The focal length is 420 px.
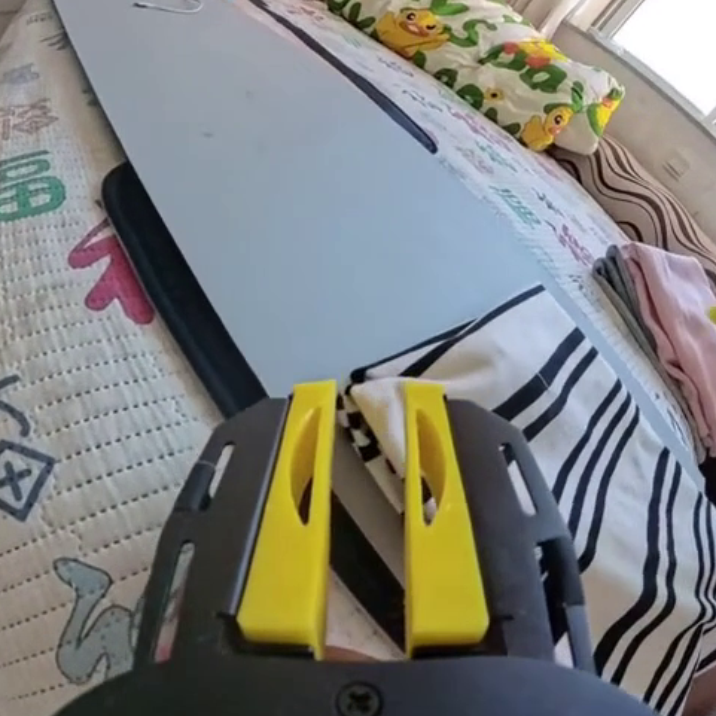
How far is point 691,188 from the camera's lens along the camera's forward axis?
5.398 ft

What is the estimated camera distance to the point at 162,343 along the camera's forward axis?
0.255m

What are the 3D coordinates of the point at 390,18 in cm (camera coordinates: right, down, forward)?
(12.9, -145.7, 144.2)

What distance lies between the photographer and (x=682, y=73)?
1694 millimetres

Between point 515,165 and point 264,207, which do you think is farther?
point 515,165

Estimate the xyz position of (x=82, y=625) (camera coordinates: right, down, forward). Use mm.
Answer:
(-130, 123, 144)

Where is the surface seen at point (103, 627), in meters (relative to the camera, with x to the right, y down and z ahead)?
(-0.119, 0.123, 0.147)

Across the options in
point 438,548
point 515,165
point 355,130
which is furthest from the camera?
point 515,165

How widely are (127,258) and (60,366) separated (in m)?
0.105

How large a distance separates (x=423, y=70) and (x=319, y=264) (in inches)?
63.14

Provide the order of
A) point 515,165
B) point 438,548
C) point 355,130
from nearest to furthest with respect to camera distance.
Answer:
point 438,548 → point 355,130 → point 515,165

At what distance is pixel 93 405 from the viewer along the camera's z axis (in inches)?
8.17

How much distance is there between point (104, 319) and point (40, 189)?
0.166 meters

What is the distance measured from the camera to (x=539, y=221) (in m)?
0.851

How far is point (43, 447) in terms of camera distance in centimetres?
18.4

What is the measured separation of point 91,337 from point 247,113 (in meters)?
0.405

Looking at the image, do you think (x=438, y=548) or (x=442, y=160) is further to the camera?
(x=442, y=160)

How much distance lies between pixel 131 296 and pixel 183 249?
0.188 feet

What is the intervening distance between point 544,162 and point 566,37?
1329 millimetres

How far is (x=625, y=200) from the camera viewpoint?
62.24 inches

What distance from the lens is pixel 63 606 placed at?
0.480 ft

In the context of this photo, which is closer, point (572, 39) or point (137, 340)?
point (137, 340)

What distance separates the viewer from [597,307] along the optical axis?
28.39 inches
